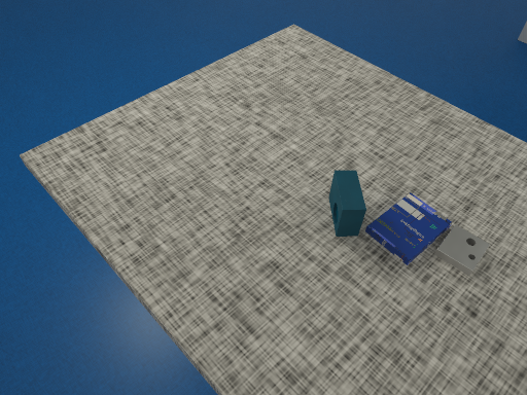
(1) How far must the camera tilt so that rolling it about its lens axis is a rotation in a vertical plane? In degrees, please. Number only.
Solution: 49
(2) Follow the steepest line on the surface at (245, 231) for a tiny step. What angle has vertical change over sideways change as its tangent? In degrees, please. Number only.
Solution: 0
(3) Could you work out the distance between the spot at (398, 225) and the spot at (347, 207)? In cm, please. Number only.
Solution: 10.5
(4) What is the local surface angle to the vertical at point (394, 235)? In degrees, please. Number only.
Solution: 90
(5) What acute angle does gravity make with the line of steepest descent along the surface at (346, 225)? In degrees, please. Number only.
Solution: 0
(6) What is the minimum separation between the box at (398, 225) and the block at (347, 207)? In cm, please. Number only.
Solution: 1.3
